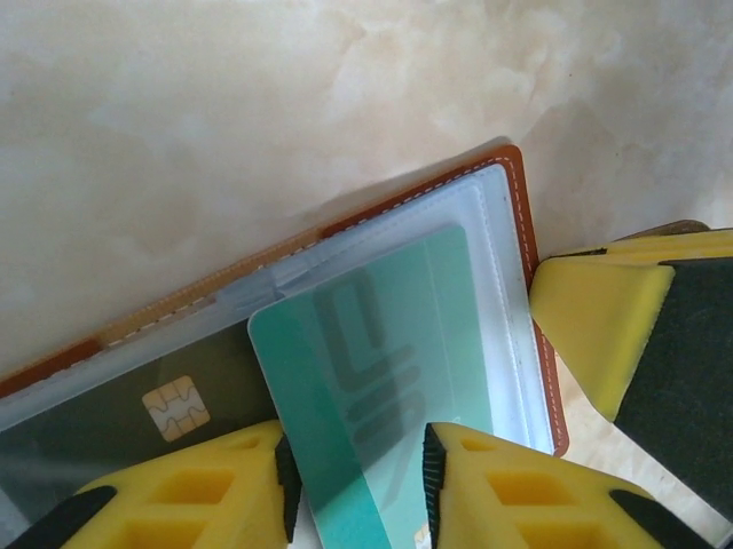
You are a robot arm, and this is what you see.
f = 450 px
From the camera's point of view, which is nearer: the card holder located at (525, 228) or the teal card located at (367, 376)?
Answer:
the teal card
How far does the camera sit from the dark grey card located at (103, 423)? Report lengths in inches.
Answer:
3.0in
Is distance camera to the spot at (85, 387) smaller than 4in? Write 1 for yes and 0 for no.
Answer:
1
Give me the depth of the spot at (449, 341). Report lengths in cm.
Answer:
10.7cm
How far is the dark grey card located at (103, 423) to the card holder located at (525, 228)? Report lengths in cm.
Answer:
10.8cm
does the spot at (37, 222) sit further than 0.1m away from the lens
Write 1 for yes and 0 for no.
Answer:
0
